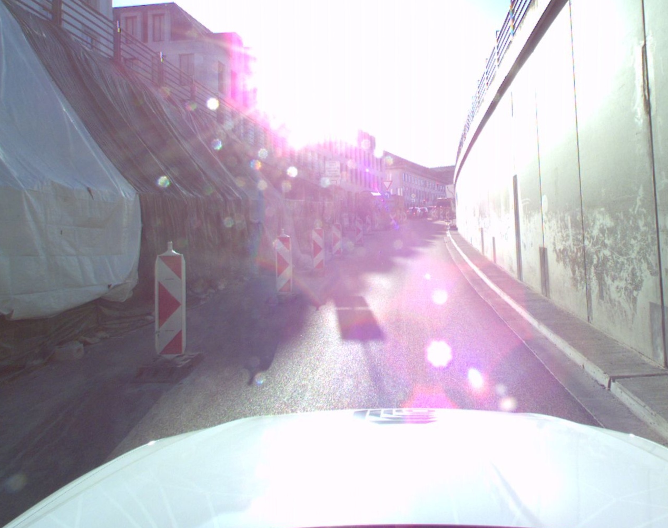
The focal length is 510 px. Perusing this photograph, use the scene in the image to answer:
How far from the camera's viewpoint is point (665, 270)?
425 cm

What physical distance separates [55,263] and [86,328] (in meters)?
1.21

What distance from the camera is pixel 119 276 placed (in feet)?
23.3

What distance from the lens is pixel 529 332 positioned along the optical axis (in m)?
6.50

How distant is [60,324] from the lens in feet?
21.2

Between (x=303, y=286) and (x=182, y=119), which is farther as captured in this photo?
(x=182, y=119)

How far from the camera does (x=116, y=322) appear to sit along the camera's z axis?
7.58m

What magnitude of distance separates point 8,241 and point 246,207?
7.69 m

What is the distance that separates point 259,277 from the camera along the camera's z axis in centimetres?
1299

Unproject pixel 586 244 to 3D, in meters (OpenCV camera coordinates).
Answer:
(3.23, -0.24, 6.20)

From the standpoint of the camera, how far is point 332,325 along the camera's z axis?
7.28m

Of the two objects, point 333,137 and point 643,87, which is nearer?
point 643,87

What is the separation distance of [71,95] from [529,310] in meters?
7.97

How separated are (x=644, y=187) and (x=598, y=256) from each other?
144 centimetres

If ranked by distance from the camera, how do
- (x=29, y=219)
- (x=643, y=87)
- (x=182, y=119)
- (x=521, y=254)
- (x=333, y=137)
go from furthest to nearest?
(x=333, y=137)
(x=182, y=119)
(x=521, y=254)
(x=29, y=219)
(x=643, y=87)

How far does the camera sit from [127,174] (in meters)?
8.44

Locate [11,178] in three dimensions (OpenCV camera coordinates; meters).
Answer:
(-3.24, -0.88, 5.53)

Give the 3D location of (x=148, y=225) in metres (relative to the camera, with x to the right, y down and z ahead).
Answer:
(-2.82, -0.62, 8.24)

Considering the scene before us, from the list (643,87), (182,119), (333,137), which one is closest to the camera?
(643,87)

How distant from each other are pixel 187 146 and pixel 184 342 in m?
8.22

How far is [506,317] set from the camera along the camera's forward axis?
7.44m

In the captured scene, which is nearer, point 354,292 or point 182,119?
point 354,292

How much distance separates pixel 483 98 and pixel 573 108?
24.7 ft
